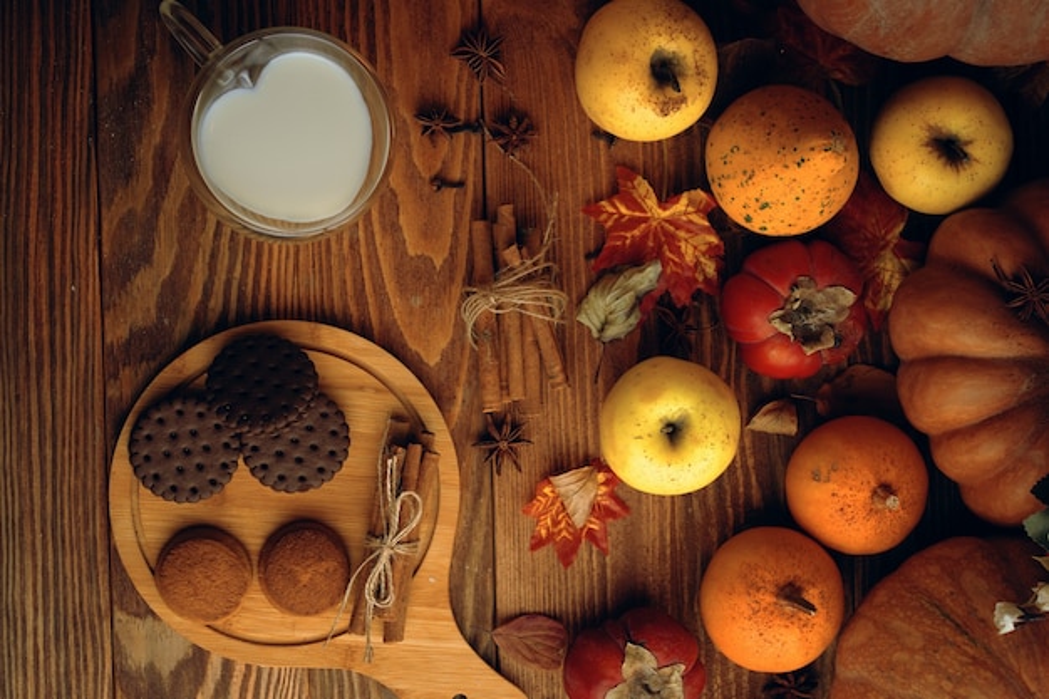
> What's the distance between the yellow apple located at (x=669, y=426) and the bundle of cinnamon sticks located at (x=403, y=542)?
Around 14.5cm
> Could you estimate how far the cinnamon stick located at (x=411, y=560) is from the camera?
Around 80.3cm
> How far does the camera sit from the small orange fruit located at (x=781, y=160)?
Around 74.7cm
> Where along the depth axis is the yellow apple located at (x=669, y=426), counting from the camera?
Around 76.7cm
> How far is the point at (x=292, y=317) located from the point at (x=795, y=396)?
Around 25.4cm
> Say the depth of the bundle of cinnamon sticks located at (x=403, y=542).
Around 80.1cm
